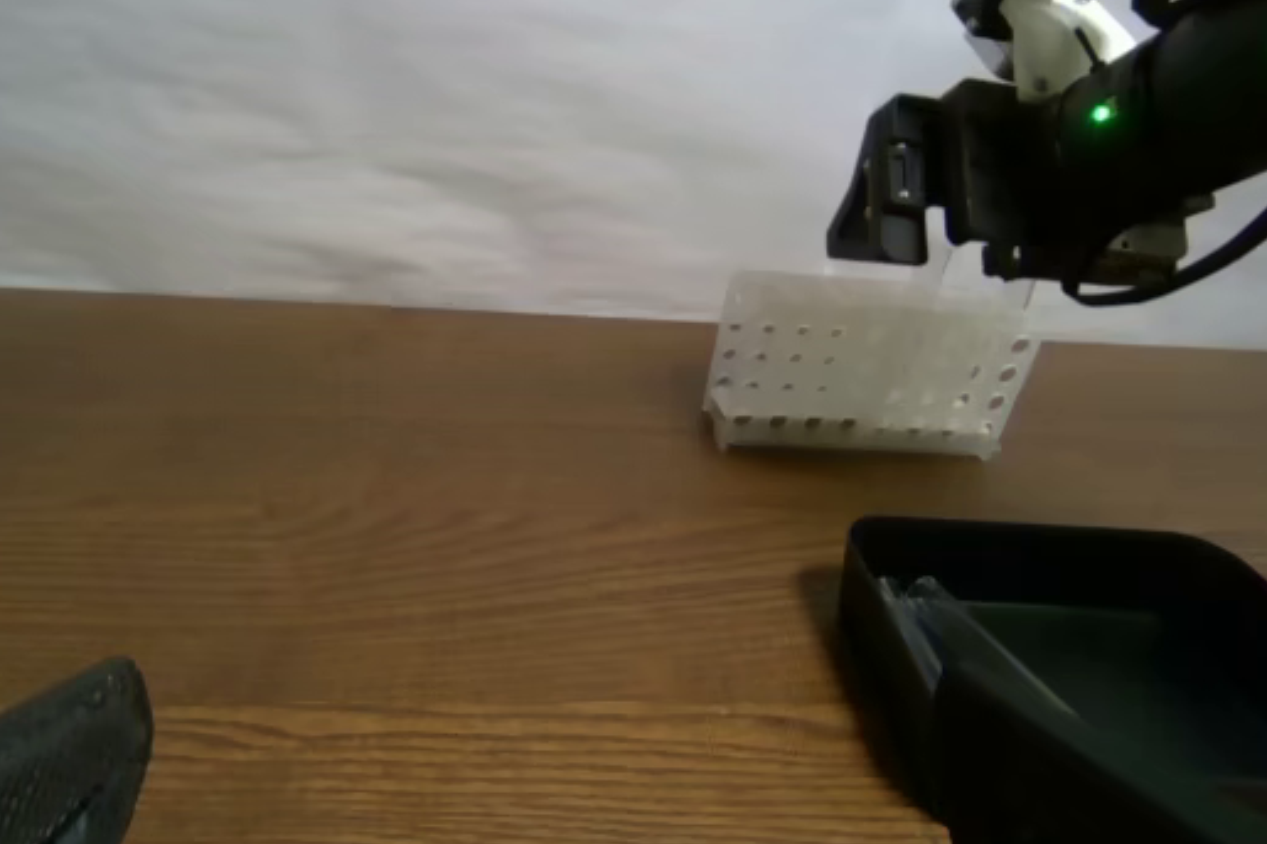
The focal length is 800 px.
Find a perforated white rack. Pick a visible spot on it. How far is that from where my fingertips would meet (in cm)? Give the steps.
Where the fingertips would meet: at (533, 710), depth ≈ 9.6 cm
Perforated white rack: at (862, 362), depth ≈ 46.6 cm
Forward = object depth − fingertip depth = 46.6 − 9.6 = 37.0 cm
Right of the fingertips ≈ 19.4 cm
Down from the fingertips ≈ -6.7 cm
Distance = √(forward² + right² + down²) = √(37.0² + 19.4² + (-6.7)²) = 42.3 cm
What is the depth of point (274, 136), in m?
0.565
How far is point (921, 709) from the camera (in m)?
0.289
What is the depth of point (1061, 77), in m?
0.310
